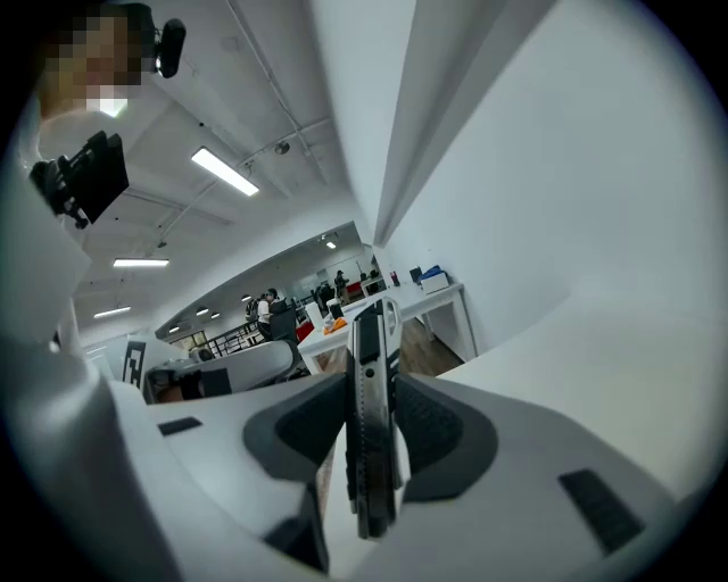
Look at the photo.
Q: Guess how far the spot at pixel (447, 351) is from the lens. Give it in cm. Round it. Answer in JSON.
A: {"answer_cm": 155}
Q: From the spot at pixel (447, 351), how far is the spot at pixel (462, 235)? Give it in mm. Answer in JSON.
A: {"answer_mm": 1262}
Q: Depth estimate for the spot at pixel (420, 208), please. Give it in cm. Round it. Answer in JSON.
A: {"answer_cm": 103}
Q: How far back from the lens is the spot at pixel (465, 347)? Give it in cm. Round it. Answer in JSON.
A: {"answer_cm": 92}
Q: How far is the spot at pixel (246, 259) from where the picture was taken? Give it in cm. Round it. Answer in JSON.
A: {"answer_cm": 348}
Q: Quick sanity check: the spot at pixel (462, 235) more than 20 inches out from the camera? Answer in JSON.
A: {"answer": true}
